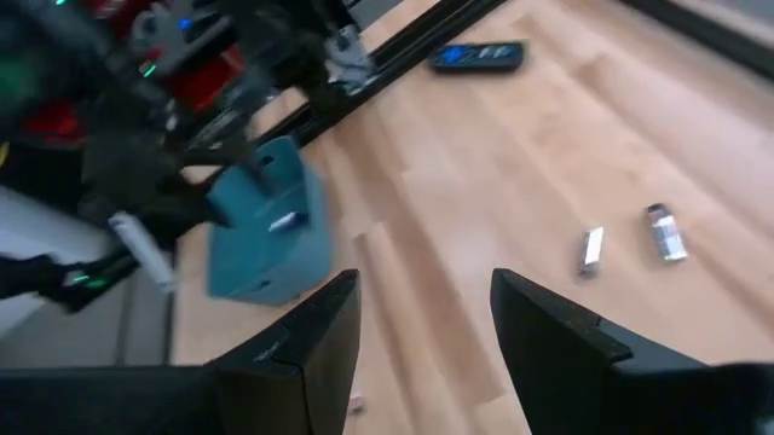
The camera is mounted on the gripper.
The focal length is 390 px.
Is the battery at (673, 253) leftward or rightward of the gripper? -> Right.
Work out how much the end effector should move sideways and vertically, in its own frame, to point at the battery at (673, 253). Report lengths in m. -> 0.209 metres right, 0.078 metres down.
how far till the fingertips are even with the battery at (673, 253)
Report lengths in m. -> 0.184 metres.
